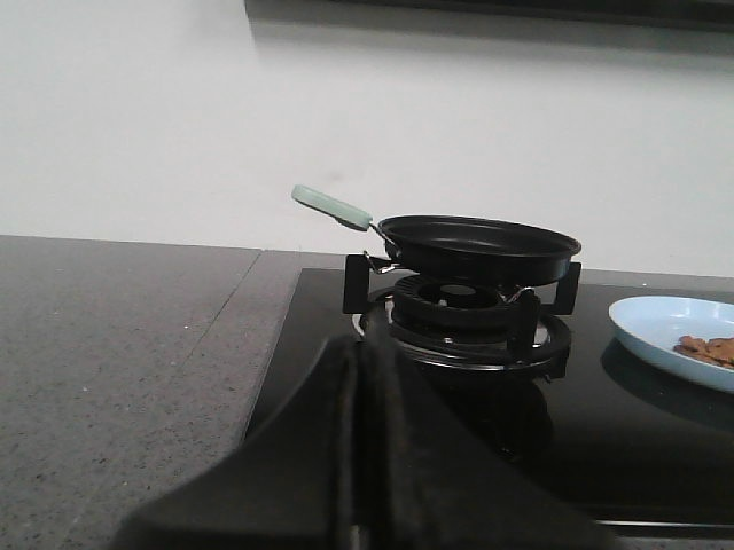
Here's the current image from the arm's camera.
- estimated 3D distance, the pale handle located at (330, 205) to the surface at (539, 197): 16.1 in
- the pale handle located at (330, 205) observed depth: 16.5 in
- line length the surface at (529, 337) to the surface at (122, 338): 12.1 in
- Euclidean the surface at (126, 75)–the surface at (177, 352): 16.3 in
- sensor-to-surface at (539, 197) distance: 29.2 in
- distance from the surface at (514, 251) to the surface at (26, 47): 23.9 in
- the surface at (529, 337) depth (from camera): 15.9 in
